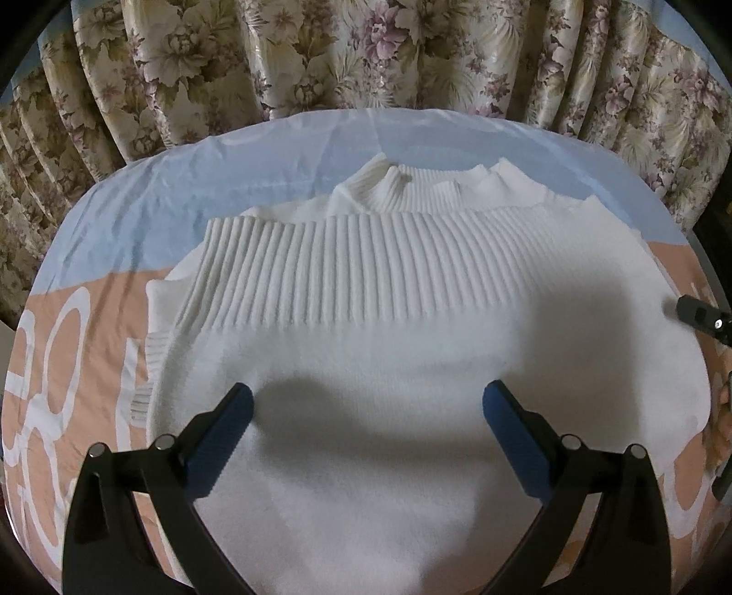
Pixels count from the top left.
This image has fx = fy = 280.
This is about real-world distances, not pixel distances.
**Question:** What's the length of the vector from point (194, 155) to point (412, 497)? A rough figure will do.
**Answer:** 397 mm

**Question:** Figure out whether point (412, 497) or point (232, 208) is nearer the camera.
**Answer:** Point (412, 497)

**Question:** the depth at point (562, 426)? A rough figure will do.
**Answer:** 104 mm

